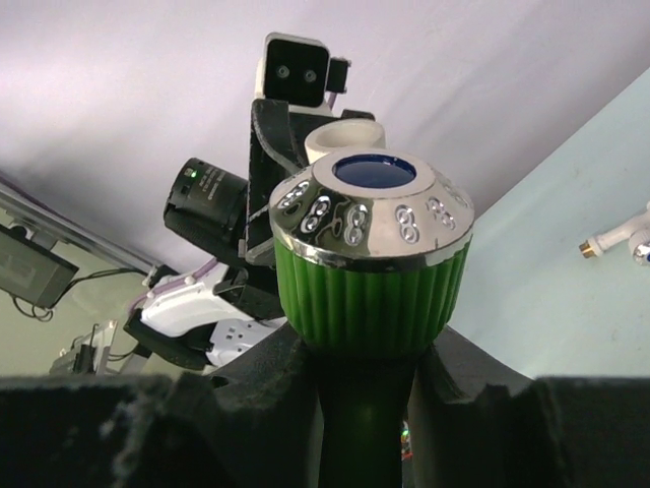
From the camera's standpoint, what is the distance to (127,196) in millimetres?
766

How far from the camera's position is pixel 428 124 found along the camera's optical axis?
2.364 ft

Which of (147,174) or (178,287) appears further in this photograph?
(147,174)

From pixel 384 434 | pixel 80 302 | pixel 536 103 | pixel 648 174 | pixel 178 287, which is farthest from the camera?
pixel 80 302

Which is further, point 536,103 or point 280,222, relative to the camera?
point 536,103

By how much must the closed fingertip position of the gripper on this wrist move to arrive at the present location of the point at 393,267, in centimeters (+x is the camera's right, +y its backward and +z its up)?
(-0.3, 7.9, 1.4)

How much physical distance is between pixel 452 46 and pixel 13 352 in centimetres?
101.6

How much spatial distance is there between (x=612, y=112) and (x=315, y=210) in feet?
2.484

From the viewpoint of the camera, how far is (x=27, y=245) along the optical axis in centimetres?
63.4

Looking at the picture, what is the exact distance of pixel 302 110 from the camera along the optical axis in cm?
30.2

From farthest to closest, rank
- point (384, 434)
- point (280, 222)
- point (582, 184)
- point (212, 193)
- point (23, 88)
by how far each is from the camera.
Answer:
point (23, 88) > point (582, 184) > point (212, 193) > point (384, 434) > point (280, 222)

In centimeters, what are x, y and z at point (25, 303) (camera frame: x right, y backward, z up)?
(-56.9, -88.9, -11.4)

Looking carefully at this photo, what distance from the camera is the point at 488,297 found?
65.1 centimetres

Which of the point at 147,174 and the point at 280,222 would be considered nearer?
the point at 280,222

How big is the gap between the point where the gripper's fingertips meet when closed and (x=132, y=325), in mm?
461

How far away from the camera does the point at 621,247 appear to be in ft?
1.687

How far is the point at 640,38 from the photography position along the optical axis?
0.654 meters

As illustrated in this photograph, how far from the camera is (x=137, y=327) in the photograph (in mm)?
536

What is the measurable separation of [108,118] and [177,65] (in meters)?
0.138

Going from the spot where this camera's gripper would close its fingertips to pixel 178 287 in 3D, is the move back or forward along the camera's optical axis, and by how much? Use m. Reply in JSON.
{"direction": "forward", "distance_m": 0.348}

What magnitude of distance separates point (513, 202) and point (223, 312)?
20.40 inches

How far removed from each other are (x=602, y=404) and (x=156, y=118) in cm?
74.8

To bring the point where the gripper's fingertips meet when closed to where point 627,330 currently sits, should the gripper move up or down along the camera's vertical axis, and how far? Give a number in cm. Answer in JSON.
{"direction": "down", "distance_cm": 8.0}

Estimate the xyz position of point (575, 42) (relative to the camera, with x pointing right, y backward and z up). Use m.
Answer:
(0.398, -0.655, 0.322)

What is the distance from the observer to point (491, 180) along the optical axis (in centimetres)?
78.2

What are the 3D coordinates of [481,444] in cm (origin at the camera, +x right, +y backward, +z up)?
(1.8, -4.7, -2.2)

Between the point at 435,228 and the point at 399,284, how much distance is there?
11 mm
